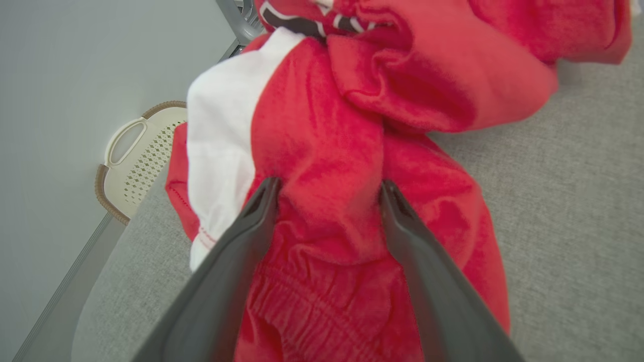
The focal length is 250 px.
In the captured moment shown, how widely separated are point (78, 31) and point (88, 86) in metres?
0.085

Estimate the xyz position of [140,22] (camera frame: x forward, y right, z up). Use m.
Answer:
(0.423, -0.325, 0.273)

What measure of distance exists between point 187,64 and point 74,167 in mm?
297

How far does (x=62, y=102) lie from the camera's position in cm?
37.1

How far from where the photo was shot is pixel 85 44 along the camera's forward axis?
1.206 ft

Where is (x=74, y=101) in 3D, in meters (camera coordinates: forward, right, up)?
(0.384, -0.407, 0.120)

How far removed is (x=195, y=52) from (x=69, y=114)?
10.55 inches

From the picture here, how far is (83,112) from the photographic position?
0.401m

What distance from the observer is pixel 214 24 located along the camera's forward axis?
21.65 inches

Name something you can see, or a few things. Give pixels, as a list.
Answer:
- cream laundry basket (136,155)

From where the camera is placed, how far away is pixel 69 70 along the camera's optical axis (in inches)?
14.30

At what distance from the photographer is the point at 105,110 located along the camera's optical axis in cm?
43.0

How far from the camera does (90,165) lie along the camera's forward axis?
0.446 meters

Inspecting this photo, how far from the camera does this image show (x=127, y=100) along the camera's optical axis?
0.457m

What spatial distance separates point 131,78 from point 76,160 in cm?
17.8
